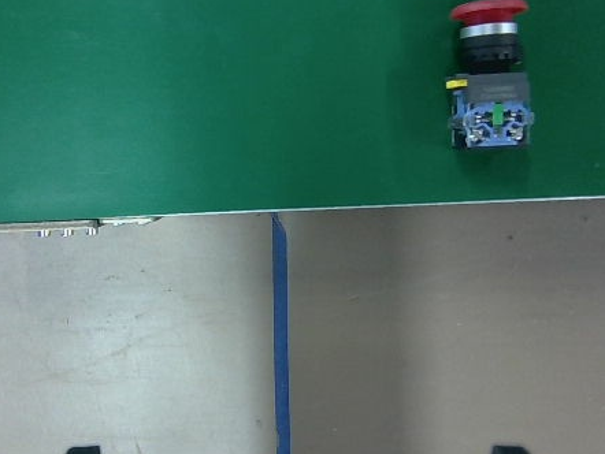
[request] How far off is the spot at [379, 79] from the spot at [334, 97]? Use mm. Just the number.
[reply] 28
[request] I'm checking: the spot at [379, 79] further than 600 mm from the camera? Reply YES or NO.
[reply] NO.
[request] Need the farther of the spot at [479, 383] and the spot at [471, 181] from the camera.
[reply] spot at [479, 383]
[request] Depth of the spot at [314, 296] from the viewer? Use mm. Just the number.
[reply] 450
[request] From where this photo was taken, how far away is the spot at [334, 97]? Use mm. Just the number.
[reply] 369
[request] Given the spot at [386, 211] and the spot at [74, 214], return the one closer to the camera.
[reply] spot at [74, 214]
